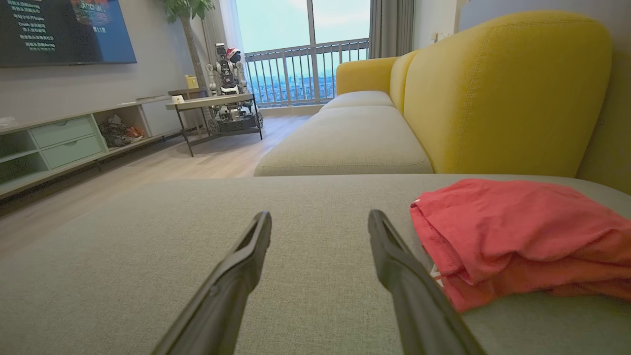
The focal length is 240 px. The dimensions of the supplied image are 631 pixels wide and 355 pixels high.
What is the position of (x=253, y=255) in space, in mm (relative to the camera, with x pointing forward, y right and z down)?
(83, -21, 20)

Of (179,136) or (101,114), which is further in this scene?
(179,136)

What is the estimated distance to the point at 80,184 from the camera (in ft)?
5.939

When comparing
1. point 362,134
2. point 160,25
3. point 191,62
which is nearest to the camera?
point 362,134

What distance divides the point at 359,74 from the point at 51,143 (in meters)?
2.732

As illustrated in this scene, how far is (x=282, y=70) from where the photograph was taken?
12.557 feet

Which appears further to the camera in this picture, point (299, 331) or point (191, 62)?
point (191, 62)

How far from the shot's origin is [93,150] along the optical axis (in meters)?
1.883

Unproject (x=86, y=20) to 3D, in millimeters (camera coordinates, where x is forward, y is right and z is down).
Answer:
(1968, -1982, -1532)

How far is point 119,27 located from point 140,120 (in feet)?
3.070

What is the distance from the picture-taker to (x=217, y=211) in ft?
1.372

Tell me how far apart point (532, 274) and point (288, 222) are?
28.0 cm

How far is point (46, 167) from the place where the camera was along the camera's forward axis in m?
1.591

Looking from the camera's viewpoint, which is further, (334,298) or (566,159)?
(566,159)

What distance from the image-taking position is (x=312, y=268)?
280 mm

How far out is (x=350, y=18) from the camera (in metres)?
3.350

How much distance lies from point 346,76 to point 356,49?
1.094 metres

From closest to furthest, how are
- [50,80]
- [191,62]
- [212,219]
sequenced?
[212,219] < [50,80] < [191,62]

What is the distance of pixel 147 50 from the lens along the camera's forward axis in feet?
8.529

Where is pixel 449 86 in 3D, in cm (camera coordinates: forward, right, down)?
(61.2, 33.9, -28.4)

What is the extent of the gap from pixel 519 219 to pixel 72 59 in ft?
9.778

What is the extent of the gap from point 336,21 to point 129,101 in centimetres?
283.6

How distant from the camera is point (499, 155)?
574 mm
